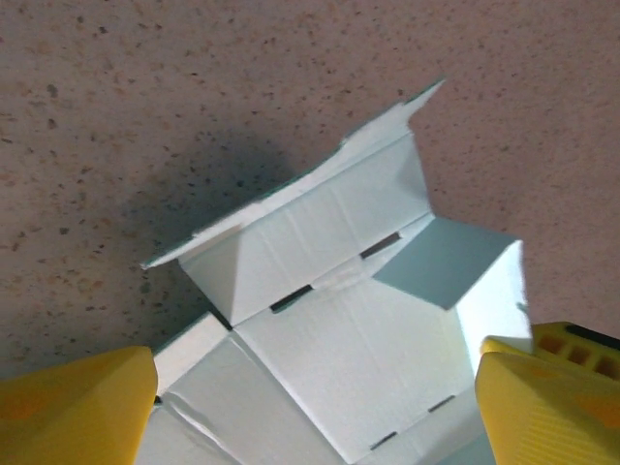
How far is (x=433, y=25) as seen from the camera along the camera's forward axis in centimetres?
22.3

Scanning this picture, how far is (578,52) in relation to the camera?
30.4 centimetres

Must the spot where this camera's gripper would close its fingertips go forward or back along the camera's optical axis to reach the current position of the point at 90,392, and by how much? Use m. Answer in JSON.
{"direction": "back", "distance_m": 0.025}

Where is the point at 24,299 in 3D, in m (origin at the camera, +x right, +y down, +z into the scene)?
(-0.109, 0.026, 0.143)

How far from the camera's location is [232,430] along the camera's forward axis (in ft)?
0.572

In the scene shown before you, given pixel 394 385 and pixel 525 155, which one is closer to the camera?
pixel 394 385

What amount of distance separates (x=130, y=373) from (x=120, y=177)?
96mm

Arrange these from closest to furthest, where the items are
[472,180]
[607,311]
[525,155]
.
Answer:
[472,180] → [525,155] → [607,311]

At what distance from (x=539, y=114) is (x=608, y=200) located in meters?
0.155

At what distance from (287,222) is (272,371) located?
0.076 meters

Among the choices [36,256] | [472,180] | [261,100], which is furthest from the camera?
[472,180]

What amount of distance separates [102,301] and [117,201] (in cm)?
4.2

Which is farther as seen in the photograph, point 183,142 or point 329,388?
point 329,388

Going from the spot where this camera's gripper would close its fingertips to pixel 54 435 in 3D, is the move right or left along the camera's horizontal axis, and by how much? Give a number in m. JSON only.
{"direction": "left", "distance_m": 0.042}

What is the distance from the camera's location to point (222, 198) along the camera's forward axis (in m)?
0.175

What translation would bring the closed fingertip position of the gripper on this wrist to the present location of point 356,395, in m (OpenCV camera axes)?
(0.024, 0.055, 0.113)

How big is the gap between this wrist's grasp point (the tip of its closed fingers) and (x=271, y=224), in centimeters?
6.4

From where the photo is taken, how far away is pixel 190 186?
167mm

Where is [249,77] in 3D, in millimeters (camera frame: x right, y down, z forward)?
(-28, -71, 172)

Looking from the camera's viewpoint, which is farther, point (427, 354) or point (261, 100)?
point (427, 354)

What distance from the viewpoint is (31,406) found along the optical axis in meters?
0.067

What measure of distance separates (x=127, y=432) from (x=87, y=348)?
0.092 metres

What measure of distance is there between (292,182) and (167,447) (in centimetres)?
12.5

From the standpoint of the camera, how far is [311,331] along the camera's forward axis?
174mm

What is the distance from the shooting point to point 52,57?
0.135m

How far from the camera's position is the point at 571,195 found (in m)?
0.331

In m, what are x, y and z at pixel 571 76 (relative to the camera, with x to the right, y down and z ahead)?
(0.213, -0.127, 0.304)
